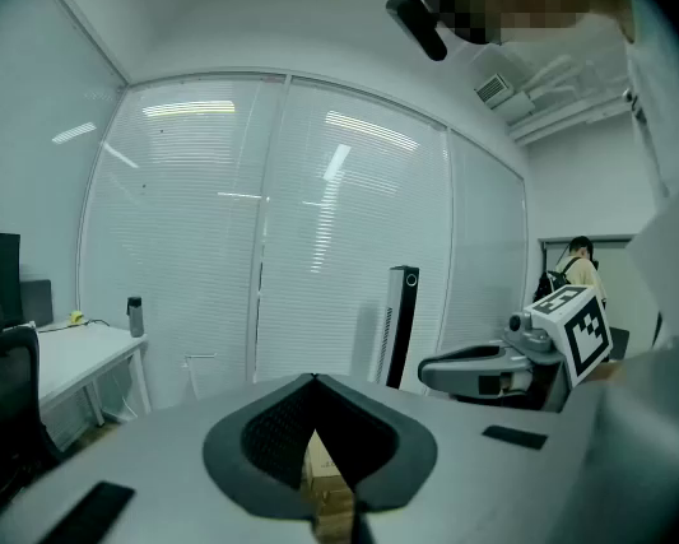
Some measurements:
please estimate depth for the black tower fan near column 400, row 324
75.1 centimeters
please estimate depth for the spot at pixel column 494, row 277
135.9 centimeters
please estimate depth for the spot at pixel column 152, row 302
72.7 centimeters
please estimate depth for the spot at pixel column 257, row 317
89.1 centimeters
please estimate depth for the spot at pixel column 380, row 207
105.6 centimeters
please estimate depth for the spot at pixel column 205, row 296
81.6 centimeters
